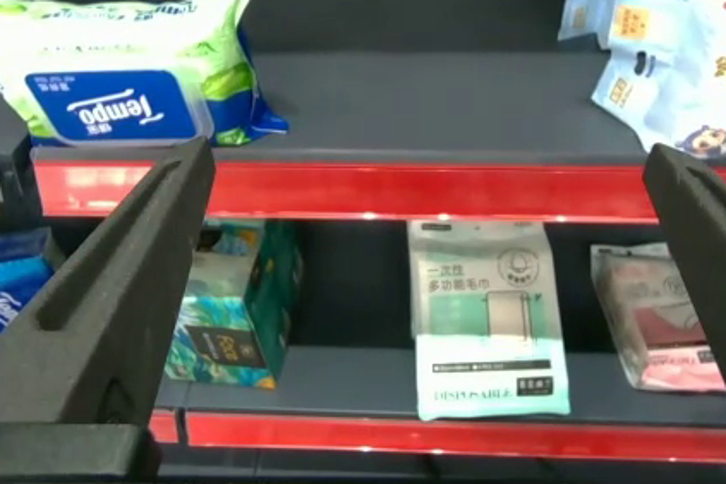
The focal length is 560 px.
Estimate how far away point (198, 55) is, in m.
0.333
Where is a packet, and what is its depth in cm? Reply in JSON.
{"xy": [119, 74], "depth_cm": 33.7}
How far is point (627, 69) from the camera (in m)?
0.379
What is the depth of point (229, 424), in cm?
63.7
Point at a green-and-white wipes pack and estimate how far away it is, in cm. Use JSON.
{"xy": [484, 308], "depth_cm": 64.6}
